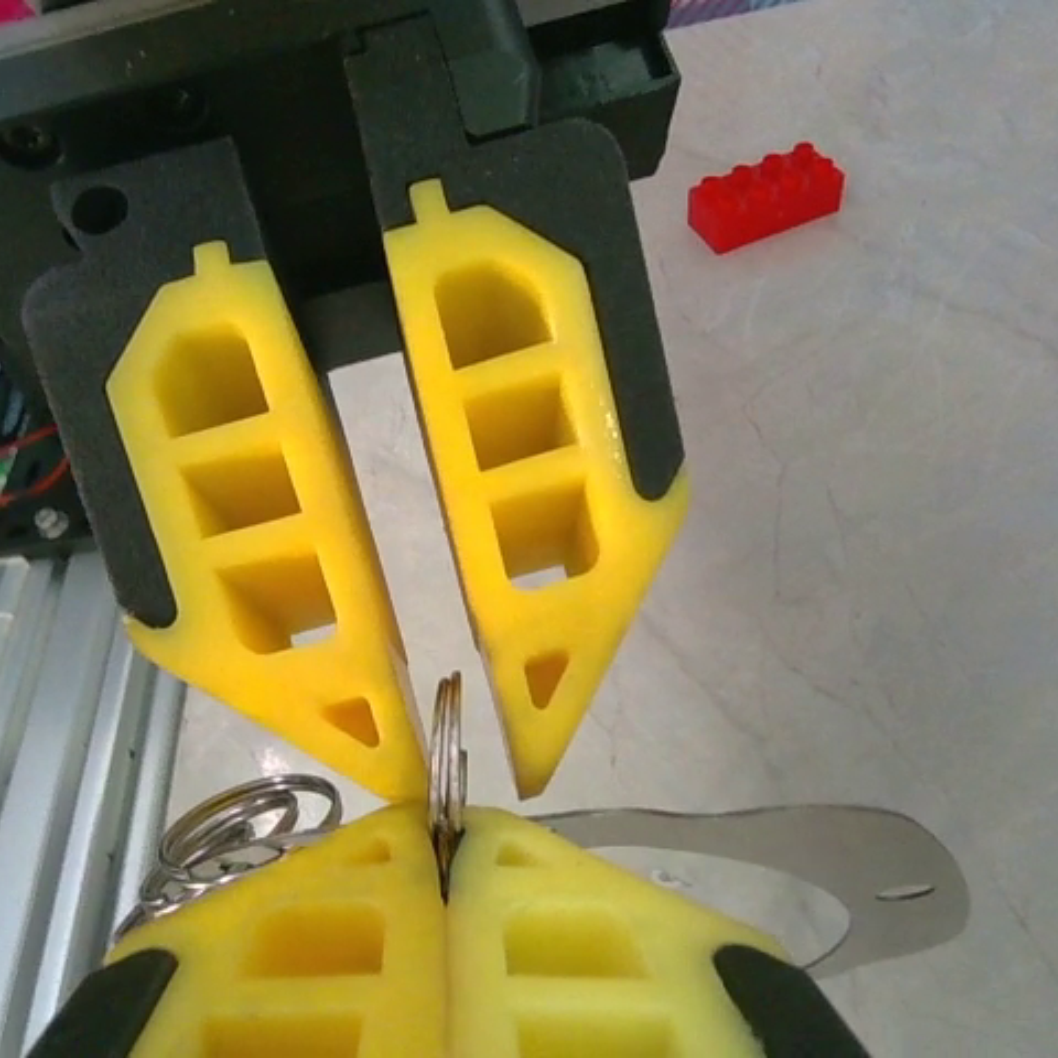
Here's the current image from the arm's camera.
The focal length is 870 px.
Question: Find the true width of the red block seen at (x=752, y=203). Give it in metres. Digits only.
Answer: 0.033

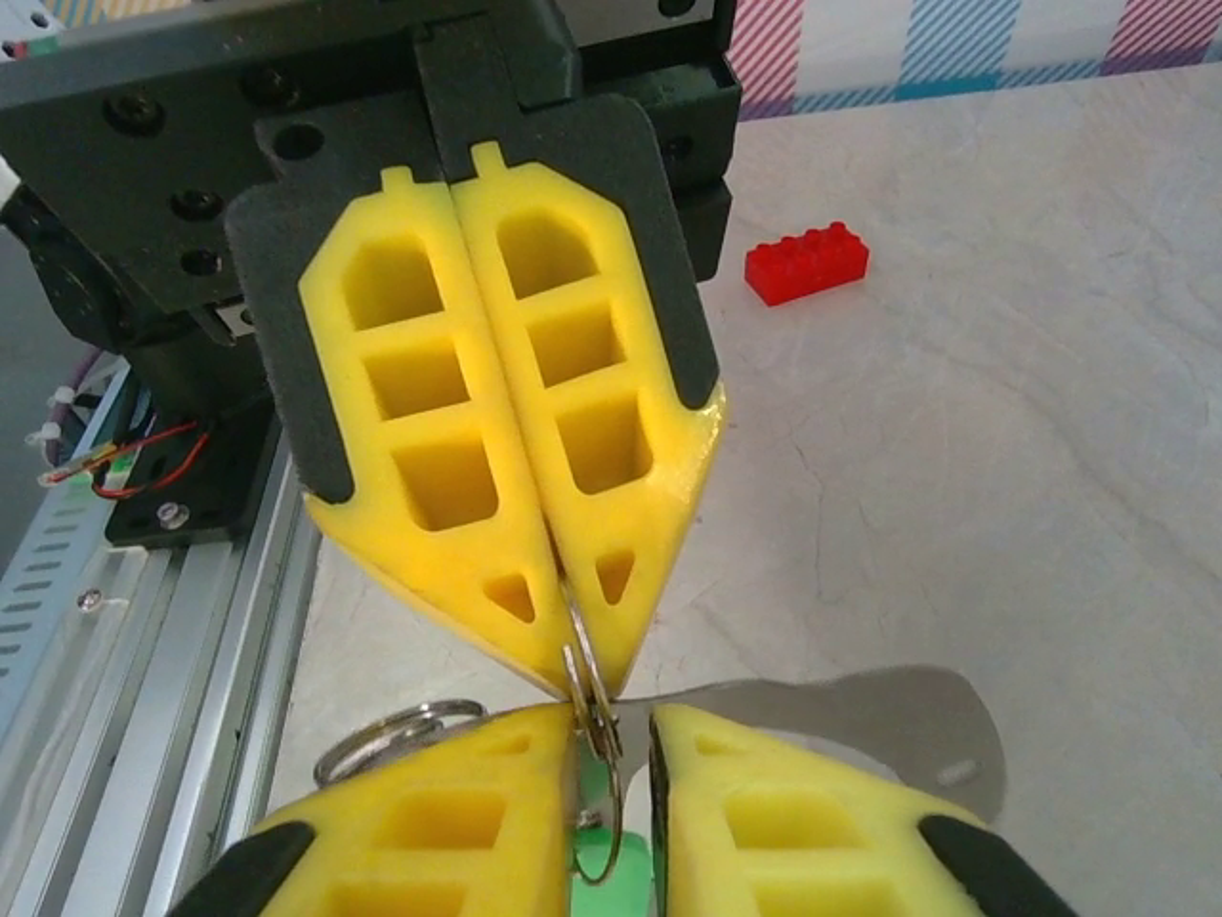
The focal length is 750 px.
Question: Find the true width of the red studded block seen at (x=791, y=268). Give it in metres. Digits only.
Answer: 0.033

